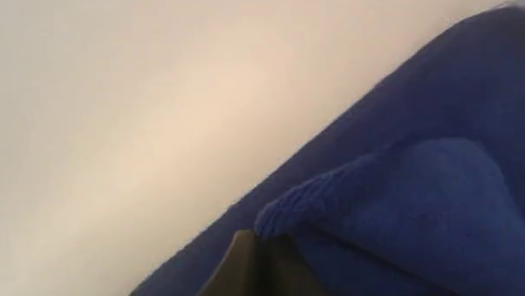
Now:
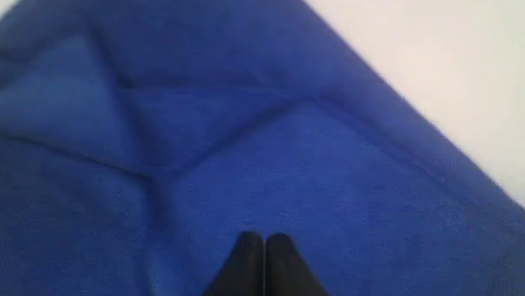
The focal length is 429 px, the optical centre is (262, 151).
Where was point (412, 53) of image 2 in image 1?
out of view
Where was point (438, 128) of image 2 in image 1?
out of view
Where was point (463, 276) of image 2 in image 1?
out of view
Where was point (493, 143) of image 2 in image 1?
out of view
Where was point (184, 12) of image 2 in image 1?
out of view
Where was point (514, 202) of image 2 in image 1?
out of view
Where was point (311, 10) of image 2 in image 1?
out of view
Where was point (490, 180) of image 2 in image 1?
out of view
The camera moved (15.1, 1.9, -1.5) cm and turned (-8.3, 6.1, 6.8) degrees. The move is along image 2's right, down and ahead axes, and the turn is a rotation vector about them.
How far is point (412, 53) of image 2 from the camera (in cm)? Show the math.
In image 1: out of view, so can't triangulate
Depth by eye ≈ 20.6 cm
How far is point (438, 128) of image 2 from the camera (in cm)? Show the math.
In image 1: out of view, so can't triangulate
Depth by eye ≈ 20.4 cm
